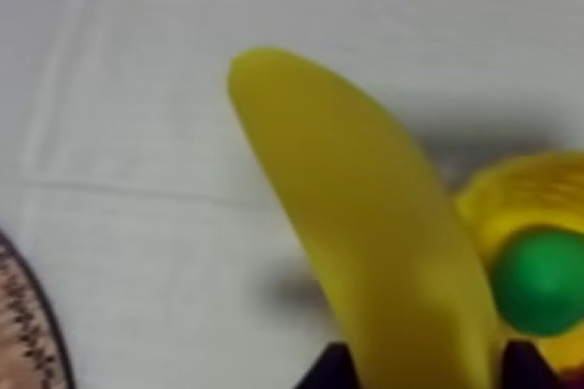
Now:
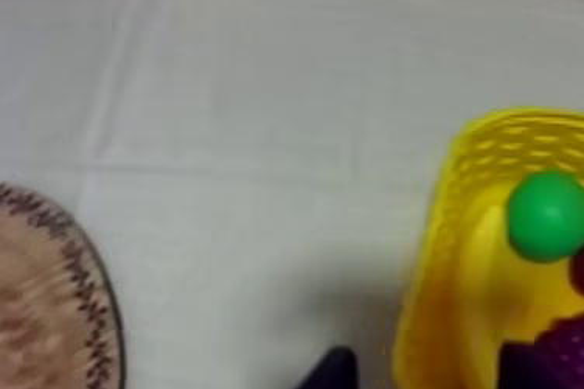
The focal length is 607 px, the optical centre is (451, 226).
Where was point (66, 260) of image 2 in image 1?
[8, 298]
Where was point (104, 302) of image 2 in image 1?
[51, 350]
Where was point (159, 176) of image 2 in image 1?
[104, 197]
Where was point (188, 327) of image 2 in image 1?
[145, 378]
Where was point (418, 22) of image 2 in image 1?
out of view
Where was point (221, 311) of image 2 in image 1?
[180, 362]
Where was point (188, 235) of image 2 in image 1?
[139, 270]
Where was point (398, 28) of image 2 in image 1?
[389, 5]
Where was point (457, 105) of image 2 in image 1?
[460, 106]
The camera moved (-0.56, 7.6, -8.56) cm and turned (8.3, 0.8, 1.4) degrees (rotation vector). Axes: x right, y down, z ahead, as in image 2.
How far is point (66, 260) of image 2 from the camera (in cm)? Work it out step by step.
Match in image 1: (8, 298)
Lens distortion: too large to triangulate
Depth by eye: about 39.8 cm
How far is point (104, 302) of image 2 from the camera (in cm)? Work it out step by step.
Match in image 1: (51, 350)
Lens distortion: too large to triangulate
Depth by eye: about 39.2 cm
